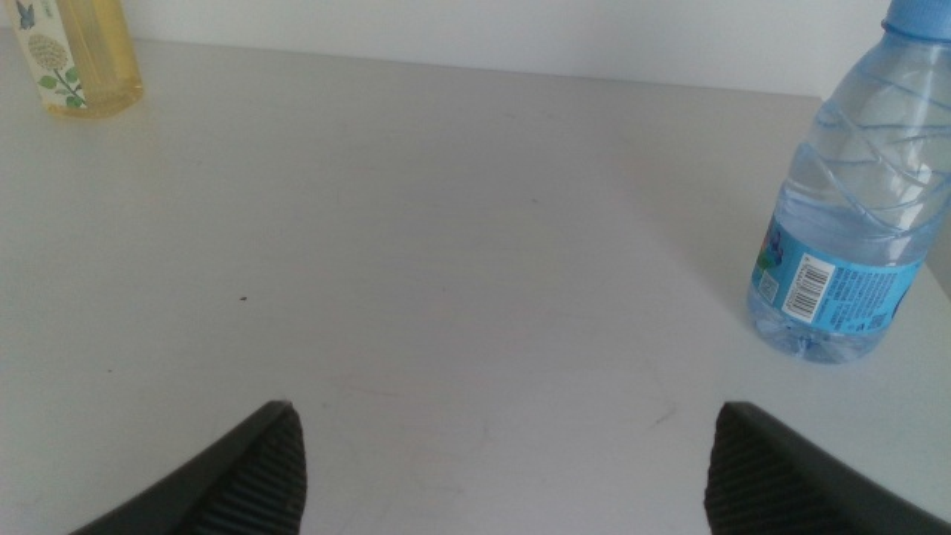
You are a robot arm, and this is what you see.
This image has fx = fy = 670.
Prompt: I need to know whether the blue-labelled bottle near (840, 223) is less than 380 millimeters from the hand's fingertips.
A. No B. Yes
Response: B

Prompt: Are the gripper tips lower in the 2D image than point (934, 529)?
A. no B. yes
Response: A

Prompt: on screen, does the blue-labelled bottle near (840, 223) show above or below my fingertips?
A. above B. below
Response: A

